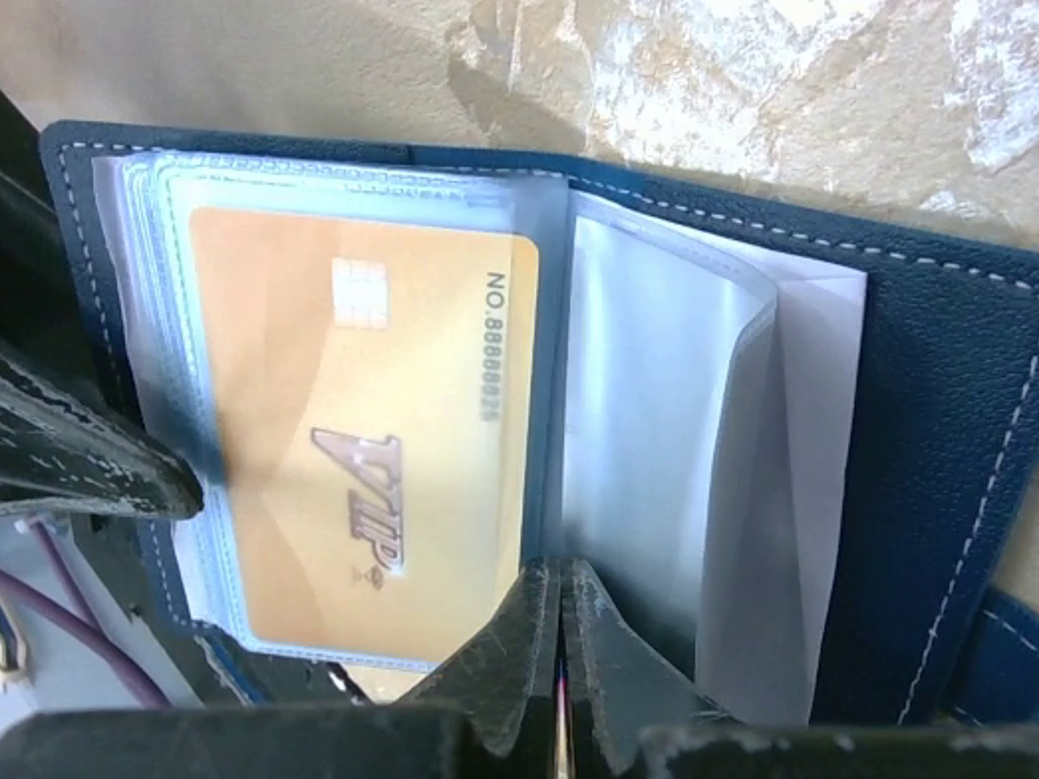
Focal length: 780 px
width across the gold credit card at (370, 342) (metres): 0.055
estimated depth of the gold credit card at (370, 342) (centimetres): 12.5
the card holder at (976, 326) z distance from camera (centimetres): 8.8
